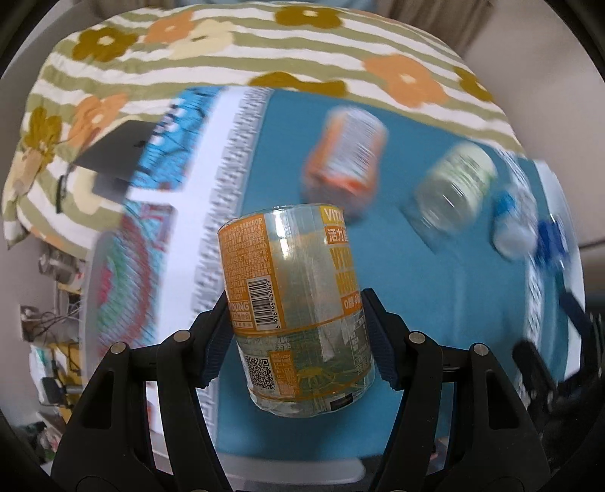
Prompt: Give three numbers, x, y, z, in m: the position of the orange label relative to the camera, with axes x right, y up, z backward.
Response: (-0.020, -0.013, -0.082)

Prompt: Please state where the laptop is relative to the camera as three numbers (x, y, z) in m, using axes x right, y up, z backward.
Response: (-0.367, 0.144, -0.331)

